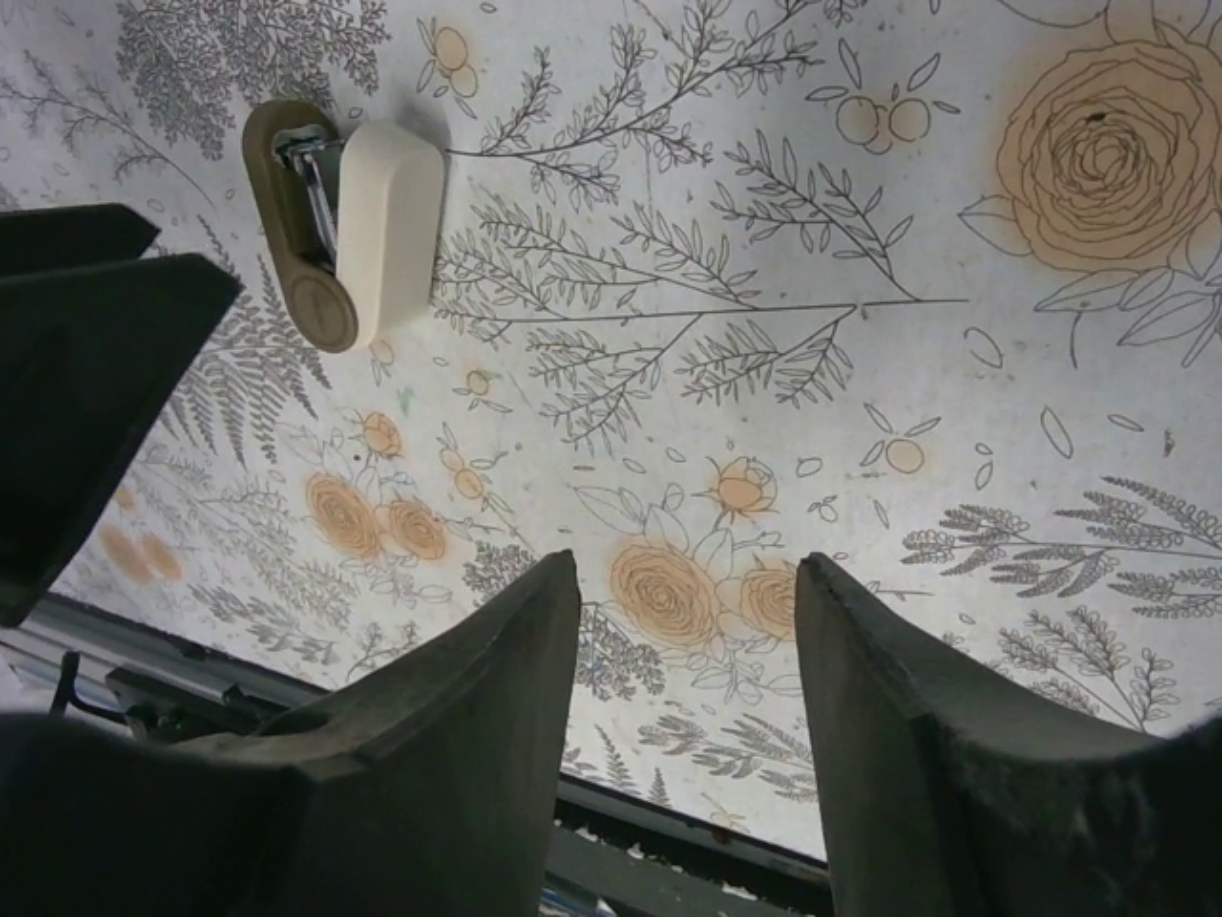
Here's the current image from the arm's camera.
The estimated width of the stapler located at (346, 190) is 4.7 centimetres.
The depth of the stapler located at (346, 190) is 20.9 centimetres.
